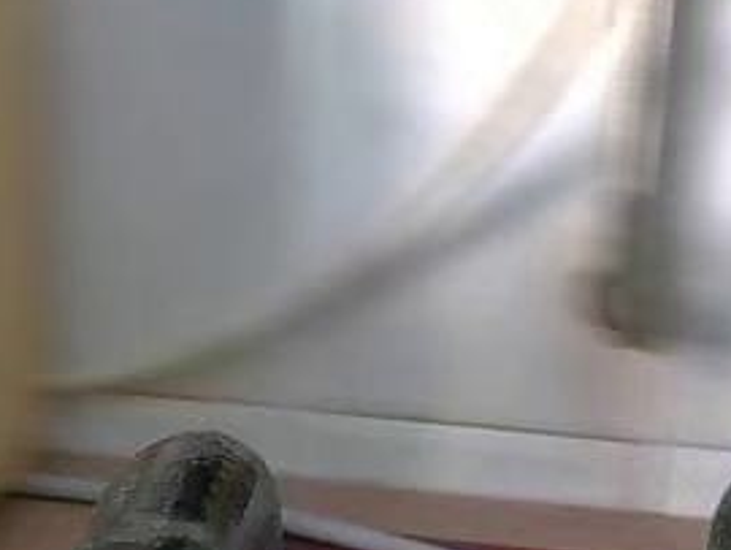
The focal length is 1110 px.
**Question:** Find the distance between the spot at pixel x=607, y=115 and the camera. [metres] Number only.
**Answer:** 0.510

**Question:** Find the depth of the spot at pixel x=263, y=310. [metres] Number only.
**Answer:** 0.538

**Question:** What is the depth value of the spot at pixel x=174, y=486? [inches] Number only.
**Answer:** 3.5

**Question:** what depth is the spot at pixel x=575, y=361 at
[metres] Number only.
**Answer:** 0.529

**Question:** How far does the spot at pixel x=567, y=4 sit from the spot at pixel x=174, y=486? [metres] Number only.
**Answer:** 0.457

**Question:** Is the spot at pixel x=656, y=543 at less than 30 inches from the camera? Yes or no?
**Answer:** yes

